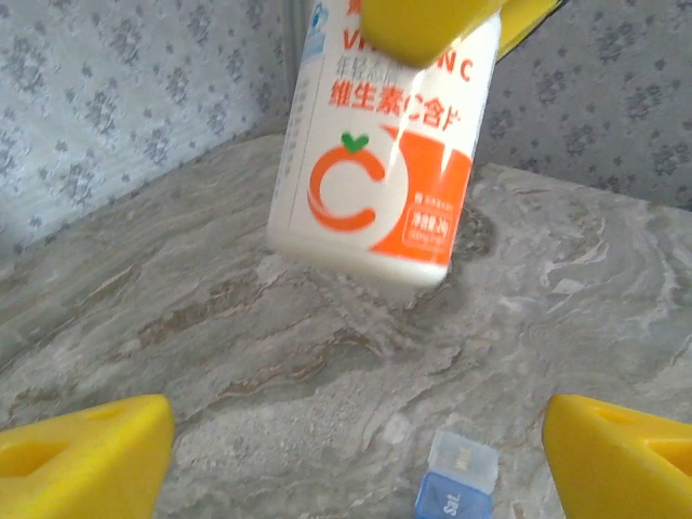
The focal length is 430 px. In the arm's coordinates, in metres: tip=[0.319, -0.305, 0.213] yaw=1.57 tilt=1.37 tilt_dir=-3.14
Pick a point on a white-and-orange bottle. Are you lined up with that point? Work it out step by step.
White-and-orange bottle: at (378, 162)
Going straight down, the gripper lands: below the image
Error right in the image ≈ 0.004 m
Error up in the image ≈ 0.023 m
Image right, in the arm's axes = (cos(yaw), sin(yaw)) = (cos(1.57), sin(1.57)) = (0.001, 1.000)
Image up, in the arm's axes = (-sin(yaw), cos(yaw)) = (-1.000, 0.001)
Move = error right * image right + error up * image up = 0.004 * (0.001, 1.000) + 0.023 * (-1.000, 0.001) = (-0.023, 0.004) m
New position = tip + move = (0.319, -0.305) + (-0.023, 0.004) = (0.296, -0.301) m
Distance to move = sqrt((-0.023)^2 + 0.004^2) = 0.023 m
Lined up (within 0.02 m)? 0.023 >= 0.02, so no
